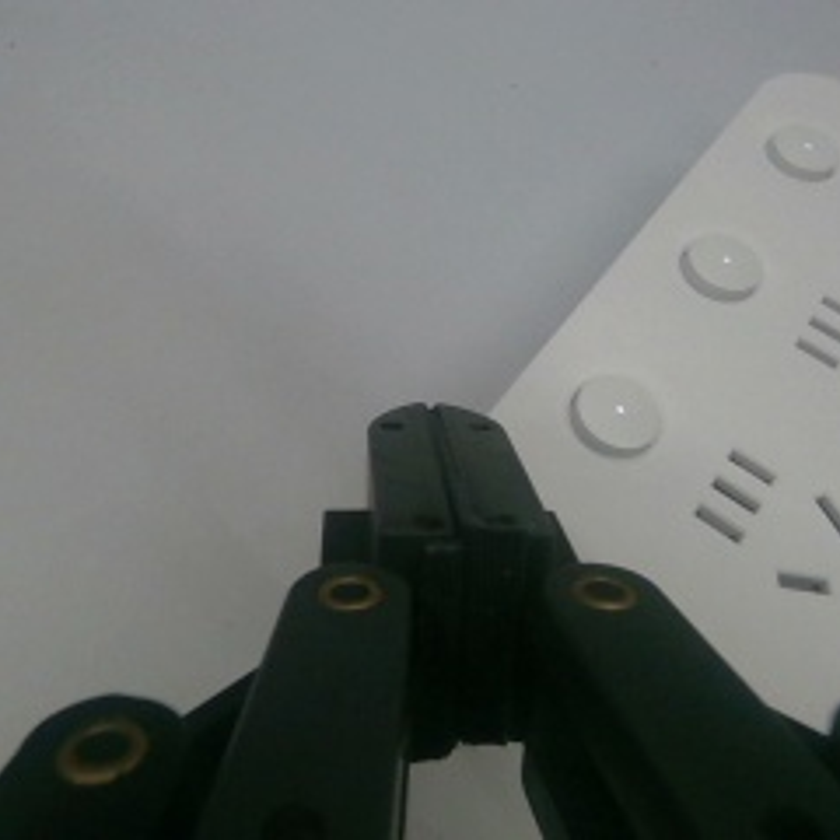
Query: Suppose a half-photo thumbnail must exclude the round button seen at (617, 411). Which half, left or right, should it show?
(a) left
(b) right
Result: (a)
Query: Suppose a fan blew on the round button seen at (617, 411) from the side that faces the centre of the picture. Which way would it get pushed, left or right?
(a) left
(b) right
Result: (b)
